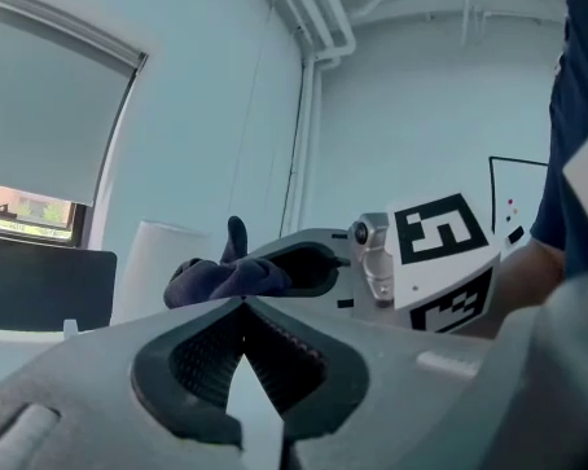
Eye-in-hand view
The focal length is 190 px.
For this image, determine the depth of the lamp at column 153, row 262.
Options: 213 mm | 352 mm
213 mm
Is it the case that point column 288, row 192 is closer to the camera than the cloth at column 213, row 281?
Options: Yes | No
No
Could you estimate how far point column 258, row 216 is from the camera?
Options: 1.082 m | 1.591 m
1.082 m
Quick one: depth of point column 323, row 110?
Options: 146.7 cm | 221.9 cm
146.7 cm
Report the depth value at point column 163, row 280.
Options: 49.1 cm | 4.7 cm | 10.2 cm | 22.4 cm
22.4 cm
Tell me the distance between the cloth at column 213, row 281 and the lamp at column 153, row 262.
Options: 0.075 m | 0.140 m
0.140 m
